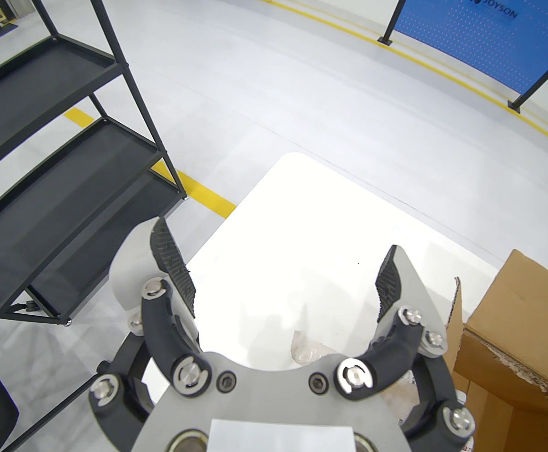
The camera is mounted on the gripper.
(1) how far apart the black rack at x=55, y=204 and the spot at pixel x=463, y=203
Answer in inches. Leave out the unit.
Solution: 82.3
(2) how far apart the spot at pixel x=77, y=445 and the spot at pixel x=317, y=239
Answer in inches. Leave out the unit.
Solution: 45.6
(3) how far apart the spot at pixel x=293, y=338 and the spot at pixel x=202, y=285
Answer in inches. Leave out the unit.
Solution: 7.6
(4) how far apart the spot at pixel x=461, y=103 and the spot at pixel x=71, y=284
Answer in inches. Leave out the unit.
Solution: 118.0
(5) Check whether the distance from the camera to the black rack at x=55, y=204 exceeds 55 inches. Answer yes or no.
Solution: no
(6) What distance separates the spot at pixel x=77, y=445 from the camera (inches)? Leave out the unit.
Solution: 26.2
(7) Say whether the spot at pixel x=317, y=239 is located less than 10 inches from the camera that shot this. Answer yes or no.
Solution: no
